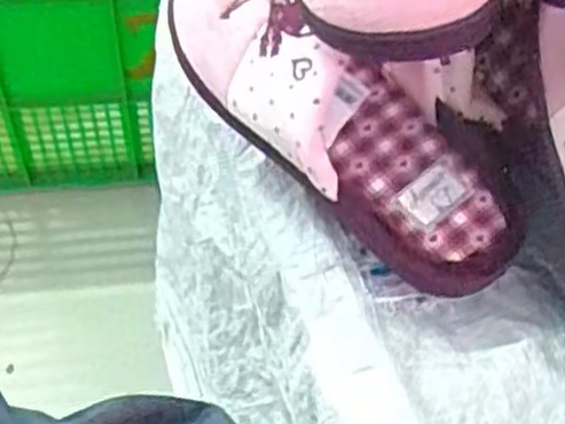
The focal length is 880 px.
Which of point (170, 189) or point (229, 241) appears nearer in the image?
point (229, 241)

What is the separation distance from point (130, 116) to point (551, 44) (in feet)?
2.537

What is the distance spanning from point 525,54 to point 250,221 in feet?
0.572

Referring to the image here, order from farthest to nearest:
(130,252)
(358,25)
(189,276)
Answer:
(130,252), (189,276), (358,25)

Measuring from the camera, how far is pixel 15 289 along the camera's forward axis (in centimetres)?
110.0

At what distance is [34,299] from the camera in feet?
3.602

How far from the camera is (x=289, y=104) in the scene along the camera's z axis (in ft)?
1.408

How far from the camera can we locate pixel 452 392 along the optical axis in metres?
0.407

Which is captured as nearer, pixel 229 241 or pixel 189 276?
pixel 229 241

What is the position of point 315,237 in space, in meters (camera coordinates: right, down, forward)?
(0.018, 0.014, 0.460)

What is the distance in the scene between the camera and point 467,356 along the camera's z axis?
1.377 feet

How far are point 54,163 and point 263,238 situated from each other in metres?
0.731

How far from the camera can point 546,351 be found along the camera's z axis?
0.421 meters

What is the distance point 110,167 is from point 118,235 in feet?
0.327

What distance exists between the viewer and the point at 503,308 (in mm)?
438

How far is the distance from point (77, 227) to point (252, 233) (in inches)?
27.18

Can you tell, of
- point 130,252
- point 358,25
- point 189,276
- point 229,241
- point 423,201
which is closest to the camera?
point 358,25

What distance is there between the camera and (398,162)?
0.440 meters

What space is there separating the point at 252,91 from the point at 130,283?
2.285ft

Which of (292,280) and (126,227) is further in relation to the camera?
(126,227)

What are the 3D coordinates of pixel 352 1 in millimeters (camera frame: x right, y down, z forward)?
(30, -92, 382)

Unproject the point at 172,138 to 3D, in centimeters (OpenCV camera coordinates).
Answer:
(-7.1, -4.8, 57.6)

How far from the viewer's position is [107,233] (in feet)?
3.702
